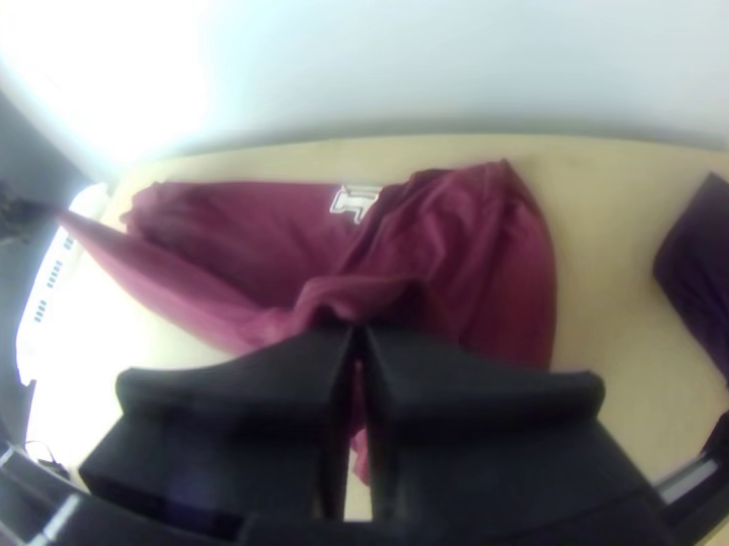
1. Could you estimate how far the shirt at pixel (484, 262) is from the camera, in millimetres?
About 290 mm.
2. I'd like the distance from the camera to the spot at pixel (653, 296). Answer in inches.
About 8.9 in.
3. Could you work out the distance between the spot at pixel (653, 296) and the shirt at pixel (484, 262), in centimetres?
About 16.6 cm.
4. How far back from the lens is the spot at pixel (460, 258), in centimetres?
About 29.8 cm.
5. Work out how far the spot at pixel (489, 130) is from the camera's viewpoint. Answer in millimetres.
About 484 mm.
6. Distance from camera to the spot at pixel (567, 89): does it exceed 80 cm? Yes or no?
No.
